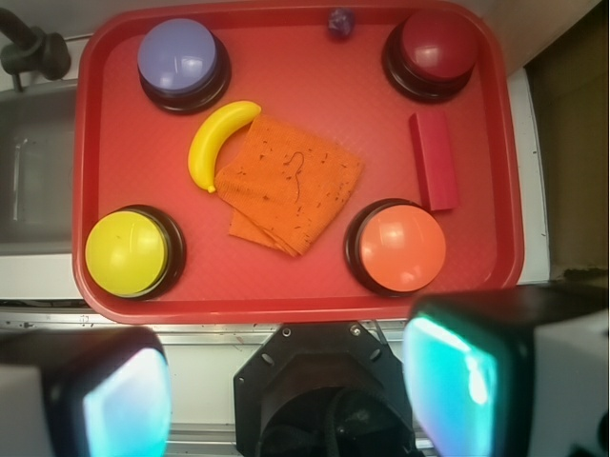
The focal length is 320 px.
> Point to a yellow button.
130,252
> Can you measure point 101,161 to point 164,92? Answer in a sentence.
I'd say 9.0 cm.
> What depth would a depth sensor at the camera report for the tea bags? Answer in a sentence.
I'd need a view that shows the tea bags, and this one doesn't.
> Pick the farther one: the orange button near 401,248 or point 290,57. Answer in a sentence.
My answer is point 290,57.
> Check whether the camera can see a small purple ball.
yes
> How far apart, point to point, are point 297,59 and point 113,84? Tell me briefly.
18.3 cm
